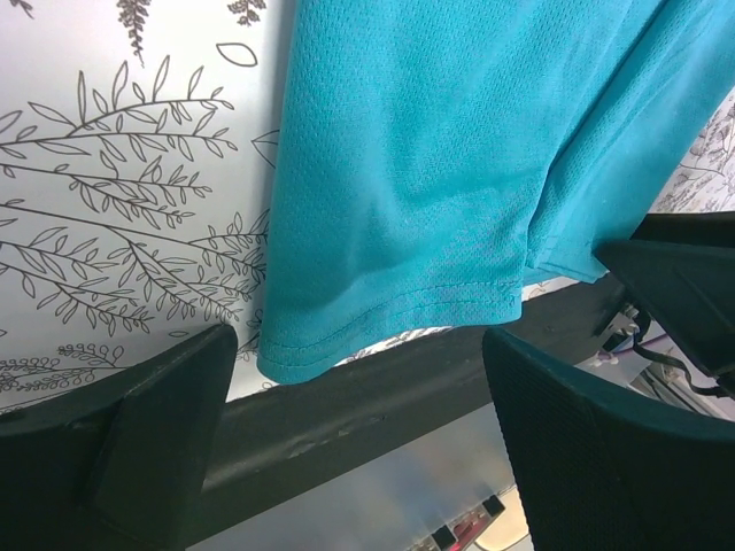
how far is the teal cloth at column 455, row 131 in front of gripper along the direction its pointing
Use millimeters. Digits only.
43

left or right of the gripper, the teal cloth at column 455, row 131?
right

